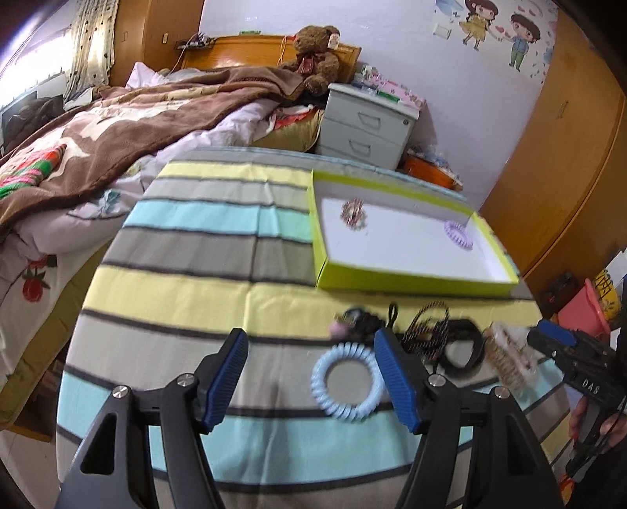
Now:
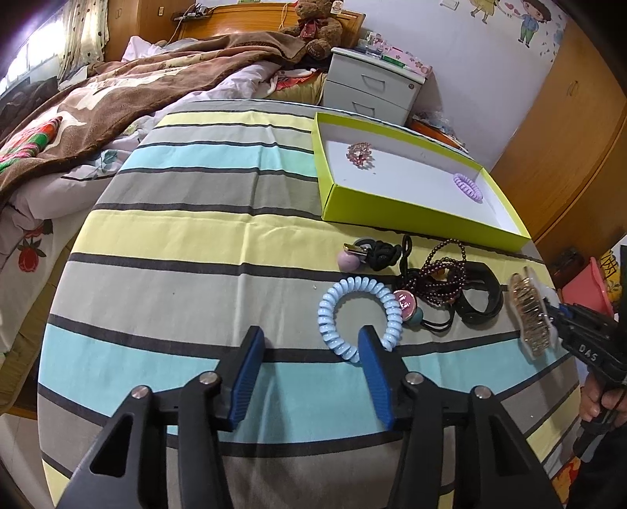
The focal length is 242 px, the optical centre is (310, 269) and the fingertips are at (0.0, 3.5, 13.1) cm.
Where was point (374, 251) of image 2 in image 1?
[362, 322]
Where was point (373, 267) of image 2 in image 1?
[361, 333]
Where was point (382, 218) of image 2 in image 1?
[371, 286]
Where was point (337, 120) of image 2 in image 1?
[331, 177]
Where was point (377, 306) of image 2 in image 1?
[364, 370]
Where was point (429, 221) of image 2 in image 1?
[416, 284]
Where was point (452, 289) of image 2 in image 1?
[435, 347]
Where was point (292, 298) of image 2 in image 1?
[289, 365]
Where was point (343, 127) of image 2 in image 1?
[337, 183]
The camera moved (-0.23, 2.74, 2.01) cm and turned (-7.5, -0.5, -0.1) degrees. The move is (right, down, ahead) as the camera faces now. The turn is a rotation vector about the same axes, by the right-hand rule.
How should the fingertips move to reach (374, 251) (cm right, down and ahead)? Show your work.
Match in image 1: (362, 322)
Lens distortion: small
Corrected for the turn = (362, 322) rotated by (7.5, 0.5, 0.1) degrees = (363, 290)
Shift in y = 290 - 251 = 39 px
Pixels from centre = 290 - 269 = 21 px
Depth = (focal length * move down - pixels from centre * move ahead) / shift = (242 * 2.74 - 21 * 2.01) / 39 = (663.08 - 42.21) / 39 = 620.87 / 39 = 15.9 cm
Right of the camera ≈ 4.4 cm
Down from the camera ≈ -1.2 cm
From the fingertips = (right, down, depth) - fingertips = (4.4, -1.2, 15.9) - (0.0, 3.5, 13.1) = (4.4, -4.7, 2.8) cm
Between the fingers? no
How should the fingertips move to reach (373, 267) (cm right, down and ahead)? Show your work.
Match in image 1: (361, 333)
Lens distortion: too large to triangulate
Depth by eye ≈ 15.3 cm
Right of the camera = (x - centre x) * depth / focal length = (373 - 310) * 15.3 / 242 = 4.0 cm
Down from the camera = (y - centre y) * depth / focal length = (267 - 269) * 15.3 / 242 = -0.1 cm
From the fingertips = (right, down, depth) - fingertips = (4.0, -0.1, 15.3) - (0.0, 3.5, 13.1) = (4.0, -3.6, 2.2) cm
Between the fingers? no
